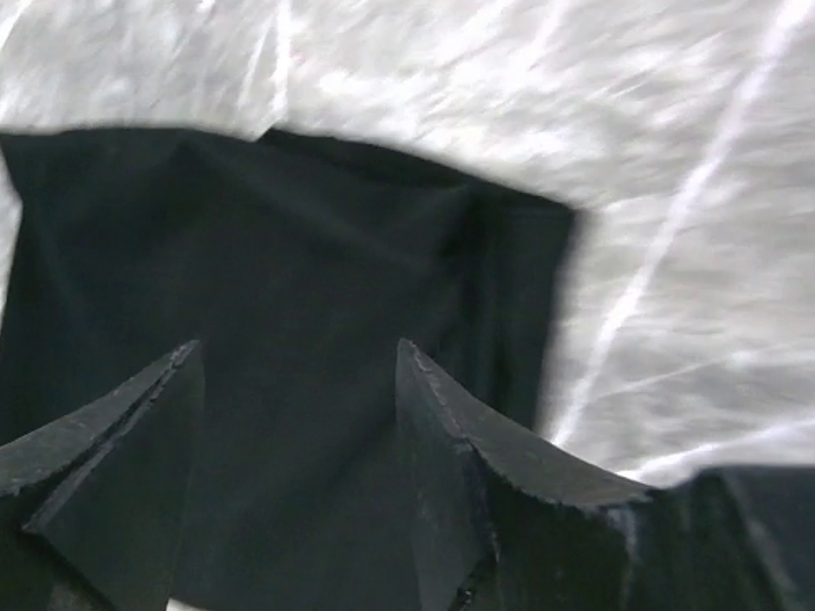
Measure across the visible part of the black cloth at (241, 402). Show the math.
Actual size ≈ 23.6 cm
Endpoints: (201, 607), (294, 134)
Size in the image = √((294 - 201)² + (607 - 134)²) = 482 px
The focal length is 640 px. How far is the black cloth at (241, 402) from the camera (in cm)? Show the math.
Depth = focal length · actual size / size in the image = 640 · 23.6 / 482 = 31.3 cm
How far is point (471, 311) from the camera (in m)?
0.257
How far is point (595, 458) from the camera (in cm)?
25.1
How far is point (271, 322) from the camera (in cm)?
30.2
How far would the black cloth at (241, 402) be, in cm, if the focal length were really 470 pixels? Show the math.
Depth = focal length · actual size / size in the image = 470 · 23.6 / 482 = 23.0 cm
